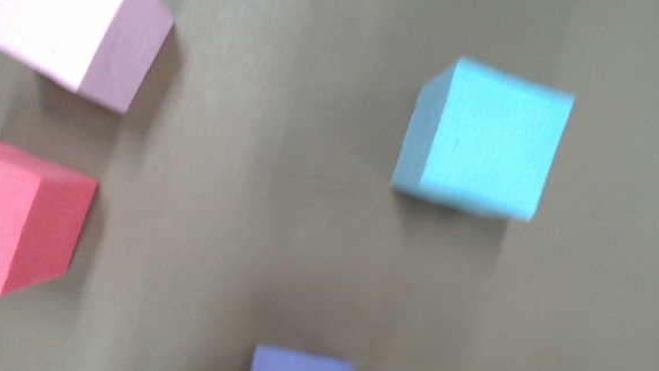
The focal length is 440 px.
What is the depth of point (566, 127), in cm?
26.8
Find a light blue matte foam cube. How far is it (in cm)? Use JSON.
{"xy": [486, 127], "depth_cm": 20.4}
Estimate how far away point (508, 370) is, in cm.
28.5
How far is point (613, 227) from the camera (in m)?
0.277
